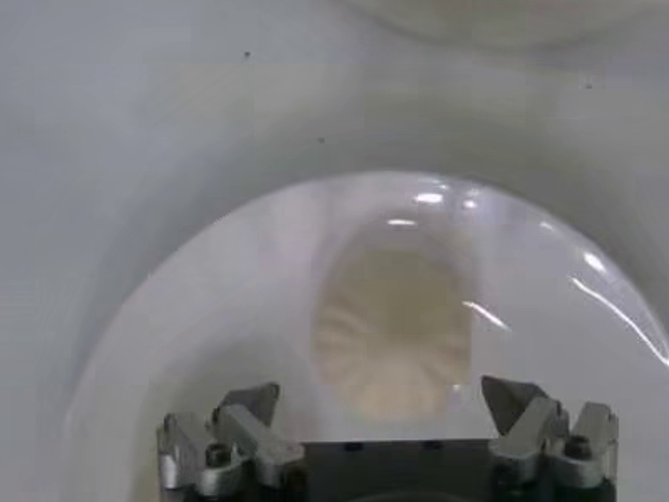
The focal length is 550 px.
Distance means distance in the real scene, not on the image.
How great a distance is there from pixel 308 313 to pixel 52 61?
188 mm

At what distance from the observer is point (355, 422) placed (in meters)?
0.279

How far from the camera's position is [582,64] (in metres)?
0.304

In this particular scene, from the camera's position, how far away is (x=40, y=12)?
302 mm

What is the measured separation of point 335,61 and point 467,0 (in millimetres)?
80

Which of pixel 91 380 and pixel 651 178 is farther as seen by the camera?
pixel 651 178

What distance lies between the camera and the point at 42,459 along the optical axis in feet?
0.915

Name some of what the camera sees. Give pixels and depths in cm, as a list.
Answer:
- plate [214,308]: 27.1 cm

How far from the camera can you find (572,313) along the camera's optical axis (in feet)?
0.902

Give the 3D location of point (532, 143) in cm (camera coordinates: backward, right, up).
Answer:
(-29.9, 10.9, 5.9)

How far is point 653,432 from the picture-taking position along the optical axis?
0.269 m

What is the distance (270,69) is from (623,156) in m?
0.200

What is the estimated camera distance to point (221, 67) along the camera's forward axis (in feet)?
0.986

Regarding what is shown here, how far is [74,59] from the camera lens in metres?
0.300

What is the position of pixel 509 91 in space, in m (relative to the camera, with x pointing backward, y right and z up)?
(-0.302, 0.097, 0.088)

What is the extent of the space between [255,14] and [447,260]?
0.548ft
